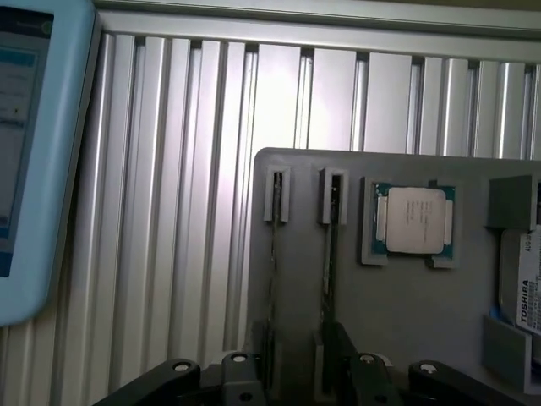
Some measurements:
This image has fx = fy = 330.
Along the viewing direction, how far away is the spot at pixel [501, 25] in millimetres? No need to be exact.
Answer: 233 mm.
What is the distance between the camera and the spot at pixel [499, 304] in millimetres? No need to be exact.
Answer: 224 mm.
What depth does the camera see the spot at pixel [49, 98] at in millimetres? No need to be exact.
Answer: 201 mm.
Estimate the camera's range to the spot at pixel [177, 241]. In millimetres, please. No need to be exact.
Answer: 238 mm.
